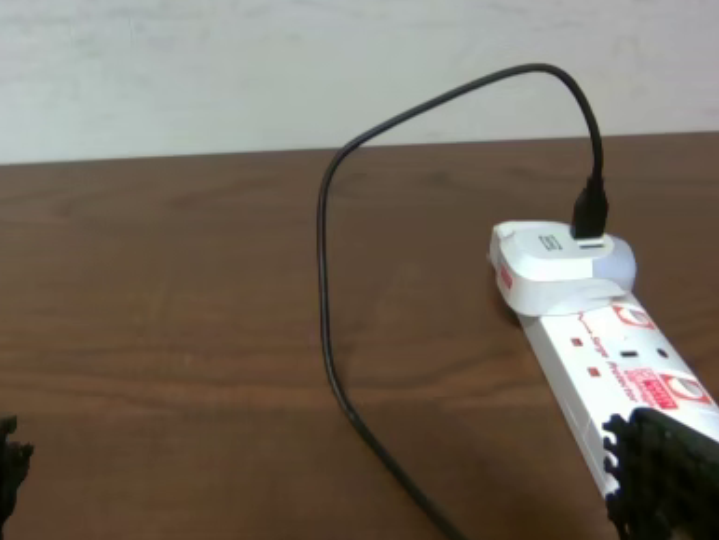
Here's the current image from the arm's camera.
> How far do the fingertips need to slide left or right to match up with the white adapter at (561,274)? Give it in cm. Use signs: + is left.
-13.9
> In gripper-forward terms, how far away is the white adapter at (561,274) from the tips? Give it in cm.
22.2
